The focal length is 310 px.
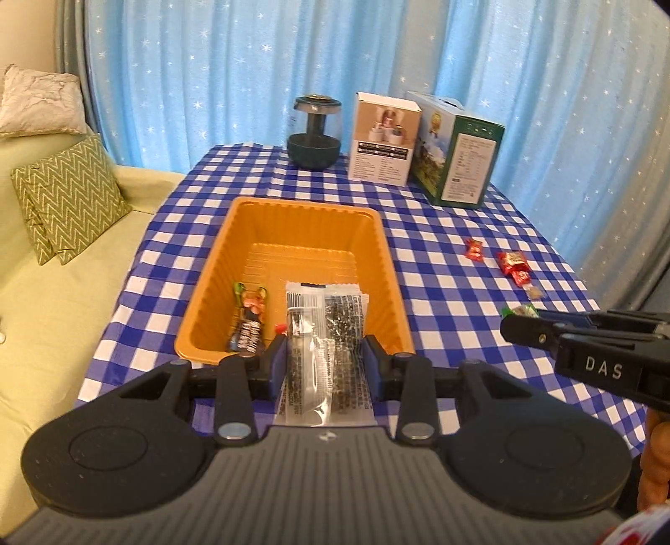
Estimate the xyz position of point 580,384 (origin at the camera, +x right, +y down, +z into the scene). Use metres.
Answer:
(0.358, 0.168, 0.306)

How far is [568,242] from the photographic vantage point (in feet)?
3.015

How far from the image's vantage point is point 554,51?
1.863 ft

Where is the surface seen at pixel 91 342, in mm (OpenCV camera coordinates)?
(-621, 203, 632)

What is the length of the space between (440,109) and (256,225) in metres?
0.433

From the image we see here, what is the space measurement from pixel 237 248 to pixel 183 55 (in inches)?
34.40

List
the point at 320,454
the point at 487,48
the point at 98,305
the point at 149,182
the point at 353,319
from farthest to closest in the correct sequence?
the point at 149,182
the point at 98,305
the point at 487,48
the point at 353,319
the point at 320,454

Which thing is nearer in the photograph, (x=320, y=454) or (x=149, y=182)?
(x=320, y=454)

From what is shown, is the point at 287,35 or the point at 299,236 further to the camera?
the point at 287,35

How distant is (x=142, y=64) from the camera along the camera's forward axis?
84.2 cm

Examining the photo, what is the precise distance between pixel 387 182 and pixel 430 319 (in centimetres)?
38.2

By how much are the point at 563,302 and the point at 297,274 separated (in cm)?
46.4

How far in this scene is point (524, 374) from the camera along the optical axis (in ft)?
1.064

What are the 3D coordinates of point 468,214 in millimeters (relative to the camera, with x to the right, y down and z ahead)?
(302, -108, 613)

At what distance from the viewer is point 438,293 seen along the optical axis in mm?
426

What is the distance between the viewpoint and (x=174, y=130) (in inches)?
40.33

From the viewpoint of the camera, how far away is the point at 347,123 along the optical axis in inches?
31.67

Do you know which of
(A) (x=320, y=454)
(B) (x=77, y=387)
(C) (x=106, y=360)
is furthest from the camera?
(B) (x=77, y=387)

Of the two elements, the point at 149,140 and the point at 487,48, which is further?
the point at 149,140

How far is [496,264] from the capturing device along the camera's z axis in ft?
1.627

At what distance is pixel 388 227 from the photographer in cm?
53.3

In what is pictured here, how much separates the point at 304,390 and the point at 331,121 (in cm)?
65.6

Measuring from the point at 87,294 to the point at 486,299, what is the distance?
100.6 cm
